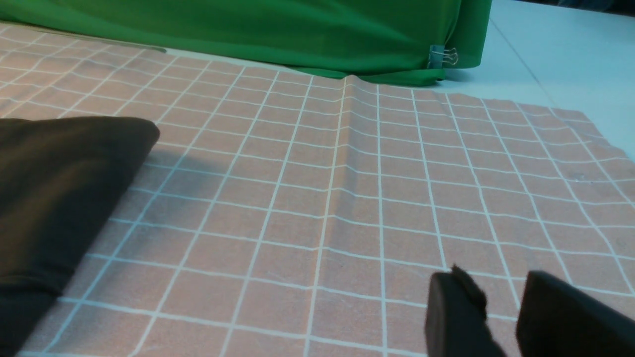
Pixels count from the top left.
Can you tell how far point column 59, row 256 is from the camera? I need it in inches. 11.8 in.
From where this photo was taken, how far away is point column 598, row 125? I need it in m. 0.605 m.
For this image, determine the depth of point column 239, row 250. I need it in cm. 35.0 cm.
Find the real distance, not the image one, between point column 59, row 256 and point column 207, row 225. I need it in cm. 10.6 cm.
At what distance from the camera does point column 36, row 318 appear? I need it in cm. 27.7 cm.
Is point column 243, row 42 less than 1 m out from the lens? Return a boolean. True
